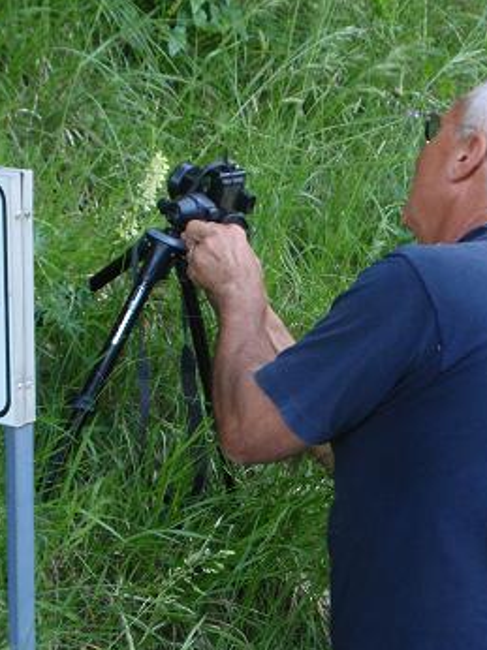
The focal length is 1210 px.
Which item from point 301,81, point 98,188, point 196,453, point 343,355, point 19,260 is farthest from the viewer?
point 301,81

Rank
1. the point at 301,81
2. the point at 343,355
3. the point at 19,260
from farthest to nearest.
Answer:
the point at 301,81 > the point at 343,355 > the point at 19,260

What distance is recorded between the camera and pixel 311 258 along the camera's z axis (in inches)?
135

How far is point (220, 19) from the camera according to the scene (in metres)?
3.86

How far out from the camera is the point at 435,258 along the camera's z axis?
211 centimetres

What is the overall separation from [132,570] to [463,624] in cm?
78

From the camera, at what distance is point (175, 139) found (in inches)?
137

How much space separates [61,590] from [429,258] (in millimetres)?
980

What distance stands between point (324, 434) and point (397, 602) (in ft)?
1.07

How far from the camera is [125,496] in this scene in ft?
8.56

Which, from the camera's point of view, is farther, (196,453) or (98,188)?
(98,188)

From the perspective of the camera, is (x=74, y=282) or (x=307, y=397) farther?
(x=74, y=282)

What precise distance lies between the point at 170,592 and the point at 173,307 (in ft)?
2.44

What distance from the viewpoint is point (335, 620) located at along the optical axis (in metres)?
2.29

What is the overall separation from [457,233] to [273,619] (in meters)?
0.94

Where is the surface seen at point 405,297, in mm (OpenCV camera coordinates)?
(276, -46, 2080)

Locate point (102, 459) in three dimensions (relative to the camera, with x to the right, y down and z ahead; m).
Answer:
(-0.31, 0.30, 2.66)

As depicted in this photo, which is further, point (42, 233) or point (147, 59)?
point (147, 59)

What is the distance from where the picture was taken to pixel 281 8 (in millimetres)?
4187

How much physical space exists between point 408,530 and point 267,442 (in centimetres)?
29

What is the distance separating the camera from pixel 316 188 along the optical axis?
3.71 meters

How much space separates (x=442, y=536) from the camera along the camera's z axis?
207 centimetres

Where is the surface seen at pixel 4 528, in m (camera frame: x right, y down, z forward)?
(-0.47, 0.40, 2.36)
